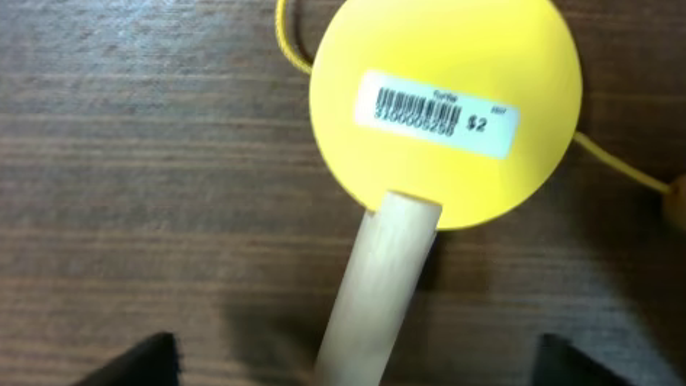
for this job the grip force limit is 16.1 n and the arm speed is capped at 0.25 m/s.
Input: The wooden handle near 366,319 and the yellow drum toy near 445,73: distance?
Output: 51 millimetres
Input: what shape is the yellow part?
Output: it's round, like a flat disc.
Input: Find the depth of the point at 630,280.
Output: 106 millimetres
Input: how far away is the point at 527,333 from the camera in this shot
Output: 112 millimetres
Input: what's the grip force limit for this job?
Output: the grip force limit is 16.1 n.
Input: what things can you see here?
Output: i can see a yellow disc, a white barcode sticker, a pale wooden stick, yellow cord, part of a brownish bead or ball at the right edge, dark gripper tips and a dark wood-grain surface.
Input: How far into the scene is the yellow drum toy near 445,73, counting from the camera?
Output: 85 millimetres
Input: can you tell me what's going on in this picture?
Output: a yellow round thing with a price sticker, a pale wooden stick and yellow cords is lying on a dark wood-grain surface, with blurry dark gripper tips at the bottom edge.
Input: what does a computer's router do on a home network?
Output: passes data between devices and the internet
